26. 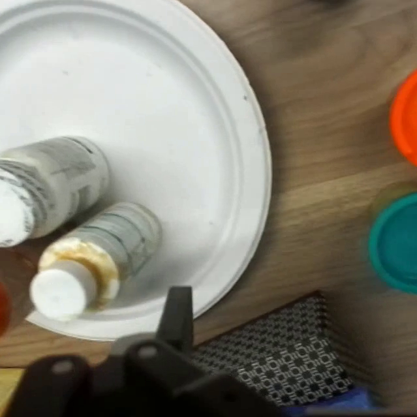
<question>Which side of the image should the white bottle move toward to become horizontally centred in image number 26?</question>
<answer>right</answer>
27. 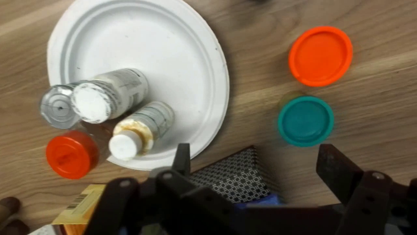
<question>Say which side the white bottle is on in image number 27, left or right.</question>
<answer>left</answer>
